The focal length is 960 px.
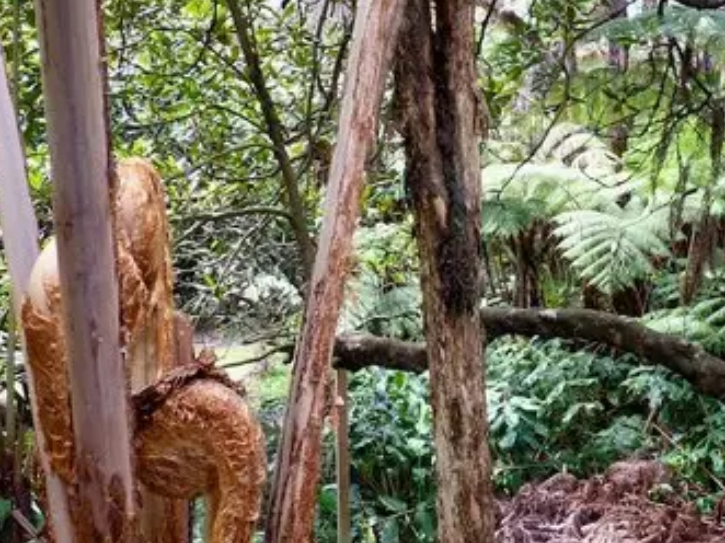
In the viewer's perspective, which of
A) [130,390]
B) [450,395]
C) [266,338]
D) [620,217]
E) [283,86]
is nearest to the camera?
[130,390]

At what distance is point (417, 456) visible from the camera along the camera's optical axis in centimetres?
504

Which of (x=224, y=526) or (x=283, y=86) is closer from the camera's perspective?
(x=224, y=526)

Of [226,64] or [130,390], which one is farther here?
[226,64]

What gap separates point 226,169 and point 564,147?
9.33 ft

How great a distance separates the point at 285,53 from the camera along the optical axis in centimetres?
363

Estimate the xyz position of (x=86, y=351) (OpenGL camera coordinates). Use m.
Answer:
(-0.17, -0.05, -0.64)

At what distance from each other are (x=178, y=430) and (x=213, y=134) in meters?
2.93

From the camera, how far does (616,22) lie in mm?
2535

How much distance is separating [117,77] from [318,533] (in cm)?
227

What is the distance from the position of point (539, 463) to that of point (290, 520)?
4.42 m

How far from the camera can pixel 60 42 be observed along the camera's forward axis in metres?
0.58

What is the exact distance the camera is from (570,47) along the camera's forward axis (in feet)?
8.64

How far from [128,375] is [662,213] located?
472 cm

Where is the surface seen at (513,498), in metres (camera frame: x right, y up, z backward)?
(0.75, -1.13, -4.69)

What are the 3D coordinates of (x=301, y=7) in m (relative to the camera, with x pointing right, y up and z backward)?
(-0.20, 0.88, -3.28)

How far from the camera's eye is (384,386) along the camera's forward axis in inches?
217

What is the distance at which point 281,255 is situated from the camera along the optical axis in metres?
4.10

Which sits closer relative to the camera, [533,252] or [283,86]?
[283,86]

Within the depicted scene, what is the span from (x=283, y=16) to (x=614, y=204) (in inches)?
111

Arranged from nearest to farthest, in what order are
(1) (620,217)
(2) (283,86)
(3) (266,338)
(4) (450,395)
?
1. (4) (450,395)
2. (3) (266,338)
3. (2) (283,86)
4. (1) (620,217)

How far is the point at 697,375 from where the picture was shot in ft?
7.48

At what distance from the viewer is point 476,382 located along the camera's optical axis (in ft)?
5.76
